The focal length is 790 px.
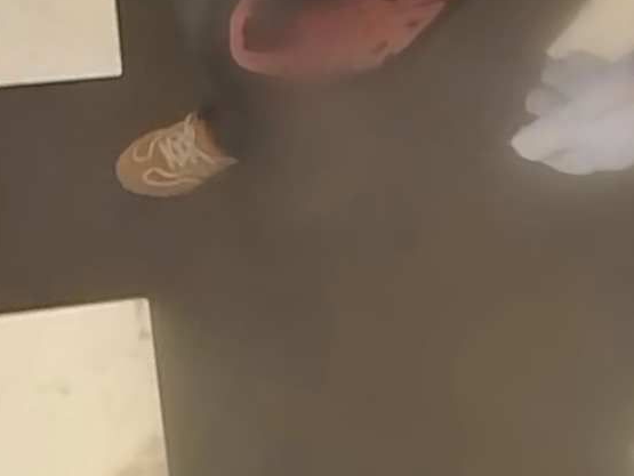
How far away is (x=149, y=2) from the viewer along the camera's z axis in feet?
4.26

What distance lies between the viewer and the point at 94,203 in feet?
4.15

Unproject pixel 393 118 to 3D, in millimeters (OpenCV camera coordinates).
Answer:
(145, -248, 1670)

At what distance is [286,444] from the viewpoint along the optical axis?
1.63m

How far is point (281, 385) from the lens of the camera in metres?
1.64

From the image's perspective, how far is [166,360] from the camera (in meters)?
1.28

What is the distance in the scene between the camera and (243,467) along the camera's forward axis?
1594 millimetres

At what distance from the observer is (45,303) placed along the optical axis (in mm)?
1208

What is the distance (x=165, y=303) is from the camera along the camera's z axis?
1295 millimetres

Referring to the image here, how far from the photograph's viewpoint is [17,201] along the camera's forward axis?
122.4 centimetres

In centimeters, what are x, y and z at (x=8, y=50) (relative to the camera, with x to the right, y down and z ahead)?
(-51.1, -30.6, 122.0)
